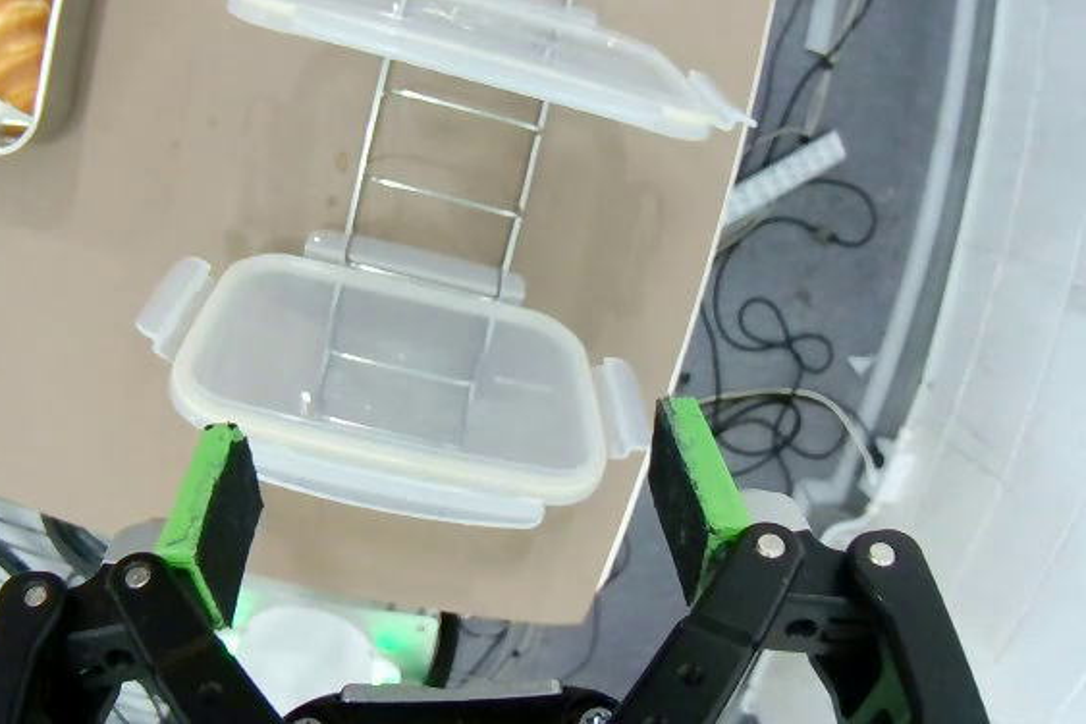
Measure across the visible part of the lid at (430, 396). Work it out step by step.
True span ≈ 18.5 cm
Endpoints: (181, 342), (602, 434)
Apparent span = √((602 − 181)² + (434 − 342)²) = 431 px
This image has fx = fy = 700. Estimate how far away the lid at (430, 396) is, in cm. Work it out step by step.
Depth = focal length × true span / apparent span = 700 × 18.5 / 431 = 30.0 cm
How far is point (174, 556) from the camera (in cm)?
9.5
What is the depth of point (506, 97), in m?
0.379
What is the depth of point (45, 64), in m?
0.309
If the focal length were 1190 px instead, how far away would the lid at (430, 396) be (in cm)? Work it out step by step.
Depth = focal length × true span / apparent span = 1190 × 18.5 / 431 = 51.1 cm
